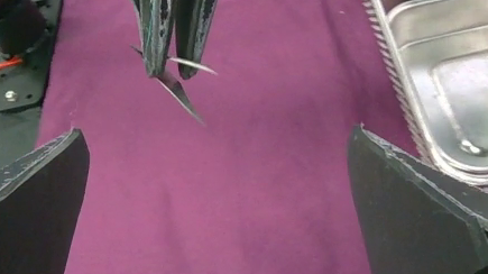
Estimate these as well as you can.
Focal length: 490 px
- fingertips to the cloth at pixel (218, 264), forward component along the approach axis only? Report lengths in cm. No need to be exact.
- 4 centimetres.
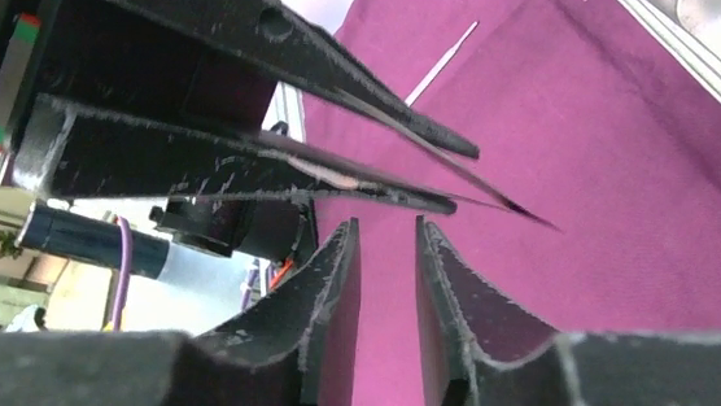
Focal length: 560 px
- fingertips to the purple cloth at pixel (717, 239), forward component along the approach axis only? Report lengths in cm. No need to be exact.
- 6 centimetres.
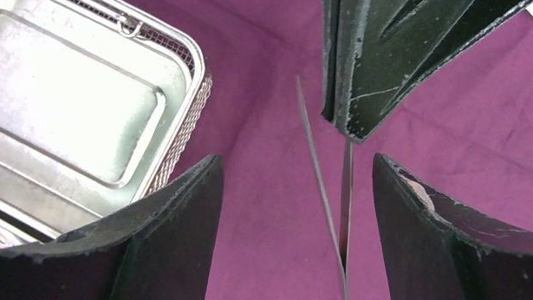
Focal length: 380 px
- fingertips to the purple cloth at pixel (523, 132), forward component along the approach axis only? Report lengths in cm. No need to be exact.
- 10 centimetres.
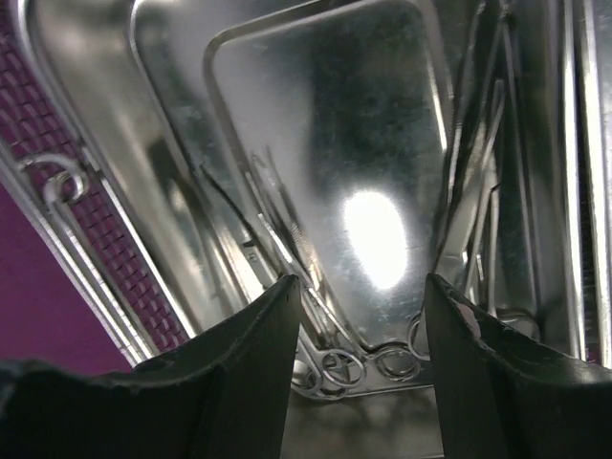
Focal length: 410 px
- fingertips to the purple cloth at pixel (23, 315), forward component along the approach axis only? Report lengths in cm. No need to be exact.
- 4 centimetres.
